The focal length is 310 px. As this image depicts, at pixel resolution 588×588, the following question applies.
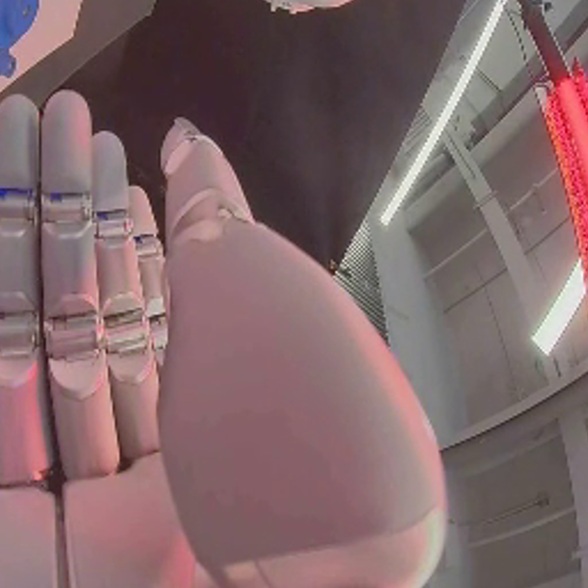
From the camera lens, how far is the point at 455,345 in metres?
2.66

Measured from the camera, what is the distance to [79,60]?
1.067ft

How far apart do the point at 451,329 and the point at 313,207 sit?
2058 millimetres

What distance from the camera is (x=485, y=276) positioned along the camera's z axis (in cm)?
268.2

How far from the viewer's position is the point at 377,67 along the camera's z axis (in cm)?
111.1

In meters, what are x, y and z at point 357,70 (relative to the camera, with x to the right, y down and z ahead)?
(0.276, -0.689, 1.090)

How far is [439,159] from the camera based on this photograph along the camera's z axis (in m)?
2.79

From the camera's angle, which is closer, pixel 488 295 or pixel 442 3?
pixel 442 3

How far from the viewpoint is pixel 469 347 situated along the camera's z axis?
257.3 cm

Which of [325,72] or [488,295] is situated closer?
[325,72]

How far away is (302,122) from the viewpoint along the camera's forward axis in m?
1.13

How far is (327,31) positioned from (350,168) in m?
0.47

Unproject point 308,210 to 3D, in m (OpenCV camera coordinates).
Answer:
(0.070, -0.291, 1.336)

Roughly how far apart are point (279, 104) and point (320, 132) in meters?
0.20

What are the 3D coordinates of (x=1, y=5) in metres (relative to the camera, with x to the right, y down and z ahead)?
(-0.194, -0.162, 0.108)

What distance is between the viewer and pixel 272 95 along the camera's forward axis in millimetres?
1039

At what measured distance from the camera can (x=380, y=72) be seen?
3.689 feet

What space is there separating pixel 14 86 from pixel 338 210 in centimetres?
128.8

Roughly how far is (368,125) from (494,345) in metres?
2.09

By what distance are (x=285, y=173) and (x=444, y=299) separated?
90.63 inches
